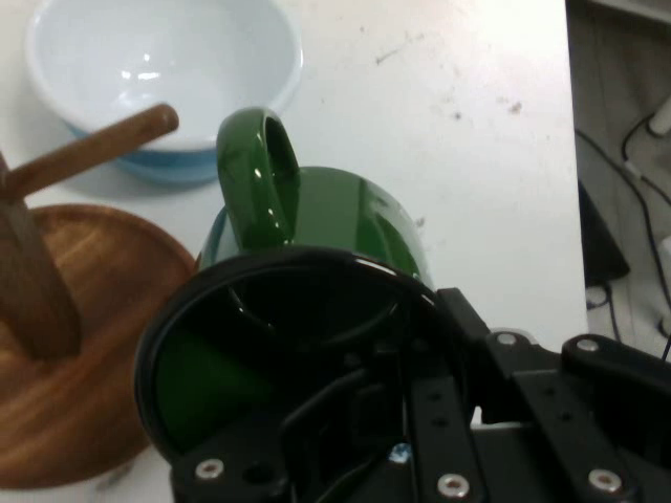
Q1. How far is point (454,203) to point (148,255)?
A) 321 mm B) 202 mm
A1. B

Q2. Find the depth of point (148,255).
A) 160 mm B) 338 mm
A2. B

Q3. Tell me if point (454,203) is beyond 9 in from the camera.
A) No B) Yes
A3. B

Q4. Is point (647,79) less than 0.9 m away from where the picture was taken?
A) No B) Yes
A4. A

